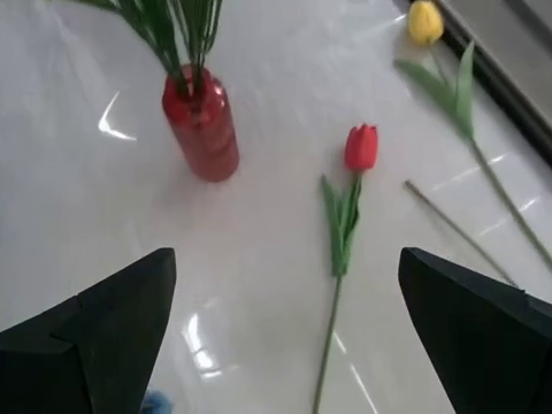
(1) Give the depth of the red tulip at (361, 147) relative to the camera. Tell me briefly.
Solution: 365 millimetres, roughly.
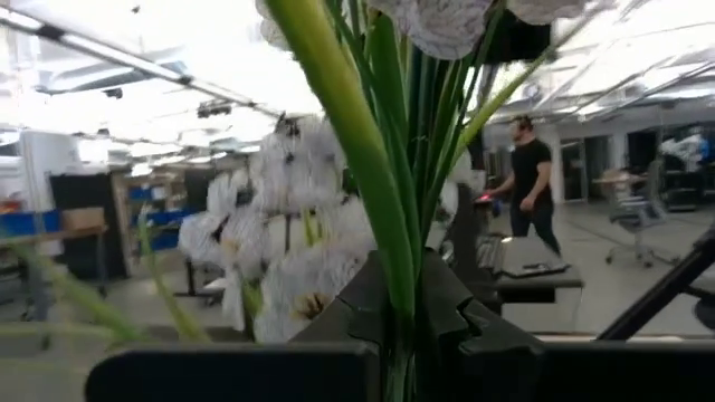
(2) Give the depth of the spot at pixel (603, 63) relative to the camera. Tell me briefly.
Solution: 4744 millimetres, roughly.
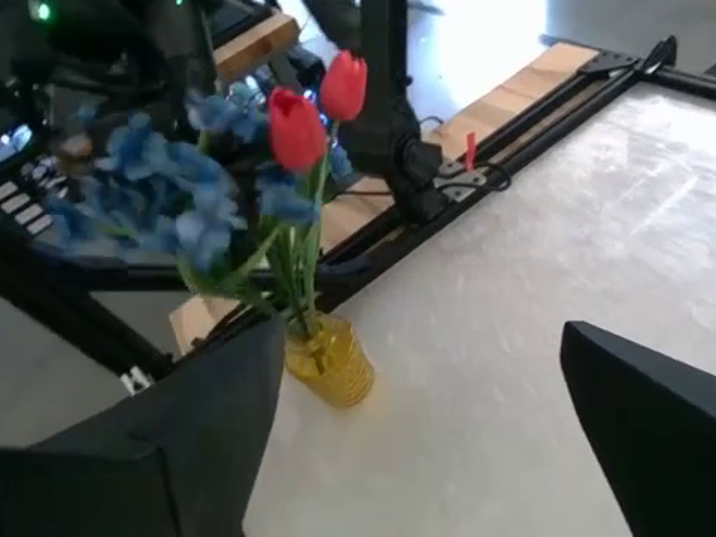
(3) Give the depth of the small ribbed yellow vase at (325, 363) relative to the camera. Tell me briefly.
Solution: 435 millimetres, roughly.
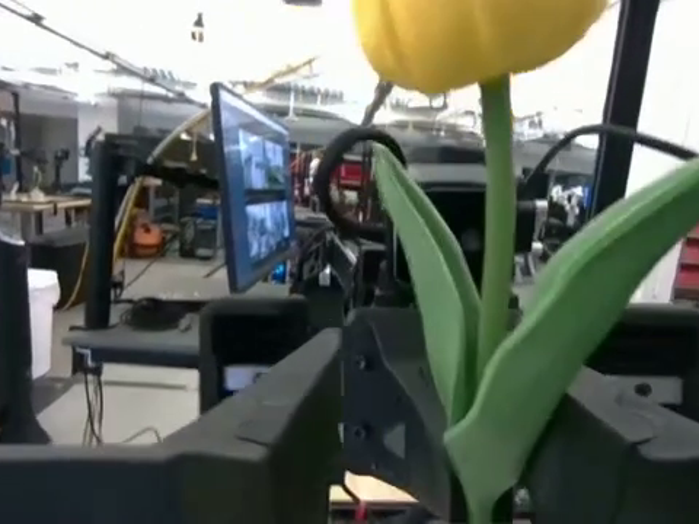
(4) Give the depth of the spot at pixel (545, 371) relative to the camera. Tell me briefly.
Solution: 70 millimetres, roughly.
